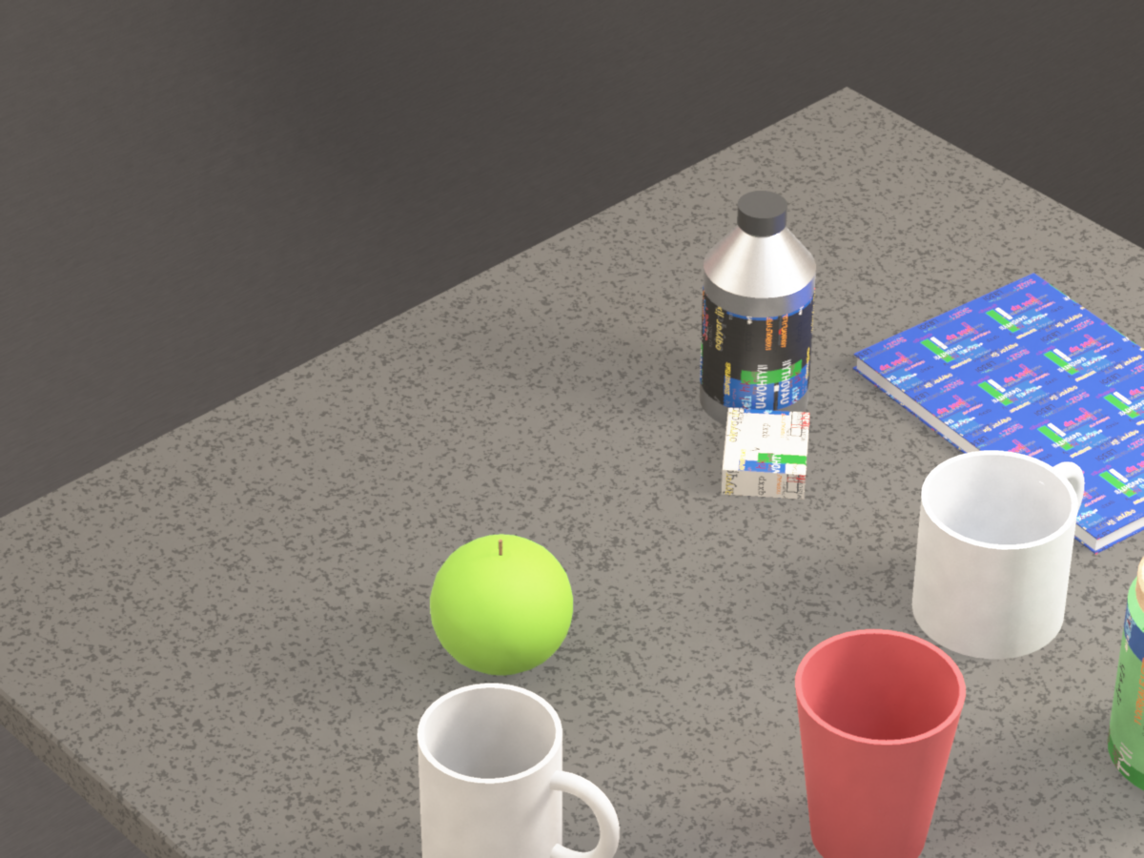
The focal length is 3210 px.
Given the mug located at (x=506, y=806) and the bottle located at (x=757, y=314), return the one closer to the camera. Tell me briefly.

That would be the mug.

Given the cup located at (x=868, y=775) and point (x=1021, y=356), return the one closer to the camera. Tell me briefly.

That would be the cup located at (x=868, y=775).

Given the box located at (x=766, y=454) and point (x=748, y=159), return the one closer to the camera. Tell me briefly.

That would be the box located at (x=766, y=454).

